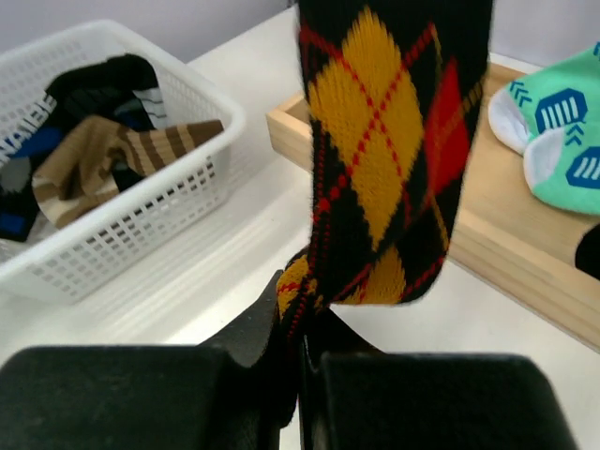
The range from the camera to the basket @ (141, 216) is 0.302 metres.
The direct distance between the spot at pixel (120, 86) and the black sock @ (94, 84) works out to 0.022 metres.
The camera is separated from the red-orange-black sock @ (394, 159) by 0.062 metres.
A string stretched from the brown-striped sock @ (112, 159) to the basket @ (141, 216) would measure 0.084 metres.
Of the spot at pixel (385, 338) and the brown-striped sock @ (112, 159), the lower depth value goes to the spot at pixel (385, 338).
The scene depth at the black sock @ (94, 84) is 0.336 metres.
In this image, the depth of the spot at pixel (183, 93) is roughly 0.391 metres.
In this image, the depth of the spot at pixel (234, 325) is roughly 0.093 metres.
